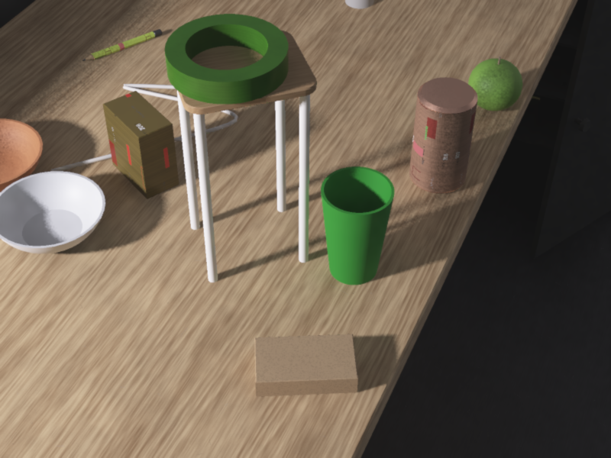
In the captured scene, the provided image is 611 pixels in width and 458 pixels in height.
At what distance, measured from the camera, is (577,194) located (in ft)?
6.884

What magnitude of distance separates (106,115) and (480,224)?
1.275 metres

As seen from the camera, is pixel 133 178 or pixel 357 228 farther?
pixel 133 178

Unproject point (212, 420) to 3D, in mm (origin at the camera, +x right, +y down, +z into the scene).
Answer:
(-86, 177, 907)

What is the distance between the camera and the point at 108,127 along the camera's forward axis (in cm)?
113.1

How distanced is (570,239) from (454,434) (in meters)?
0.609

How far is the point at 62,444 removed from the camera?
34.90 inches

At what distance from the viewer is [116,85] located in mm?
1290

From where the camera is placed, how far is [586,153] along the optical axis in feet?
6.606

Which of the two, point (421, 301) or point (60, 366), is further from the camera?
point (421, 301)

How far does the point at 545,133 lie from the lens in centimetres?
245.9

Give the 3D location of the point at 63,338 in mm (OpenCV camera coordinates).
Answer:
(-241, 109, 977)

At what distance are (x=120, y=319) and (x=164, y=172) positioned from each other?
7.95 inches

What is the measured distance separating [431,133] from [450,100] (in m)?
0.042

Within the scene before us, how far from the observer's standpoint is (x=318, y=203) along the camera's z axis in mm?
1125

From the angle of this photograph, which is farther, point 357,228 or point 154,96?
point 154,96

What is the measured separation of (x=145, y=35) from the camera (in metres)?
1.363
